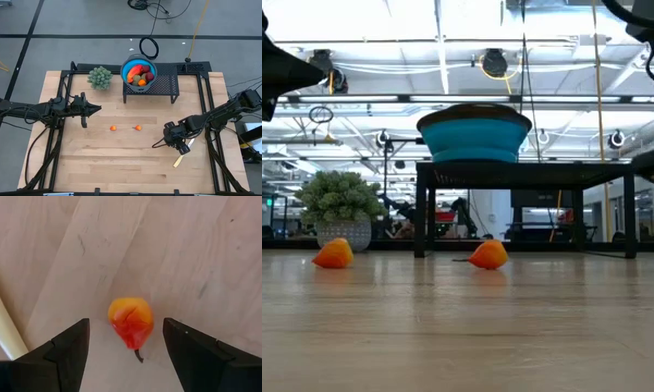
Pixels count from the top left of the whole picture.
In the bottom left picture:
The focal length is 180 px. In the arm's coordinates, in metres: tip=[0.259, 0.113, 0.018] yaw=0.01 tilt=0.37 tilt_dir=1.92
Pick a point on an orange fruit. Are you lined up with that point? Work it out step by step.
Orange fruit: at (131, 321)
Going straight down, the gripper lands at: (126, 325)
Gap right in the image ~ 0.004 m
Gap up in the image ~ 0.003 m
Image right, in the arm's axes = (cos(yaw), sin(yaw)) = (cos(0.01), sin(0.01)) = (1.000, 0.010)
Image up, in the arm's axes = (-sin(yaw), cos(yaw)) = (-0.010, 1.000)
Move = gap right * image right + gap up * image up = 0.004 * (1.000, 0.010) + 0.003 * (-0.010, 1.000) = (0.004, 0.003) m
New position = tip + move = (0.259, 0.113) + (0.004, 0.003) = (0.263, 0.116) m
Length of the move = sqrt(0.004**2 + 0.003**2) = 0.005 m
Lined up (within 0.02 m)? 0.005 < 0.02, so yes
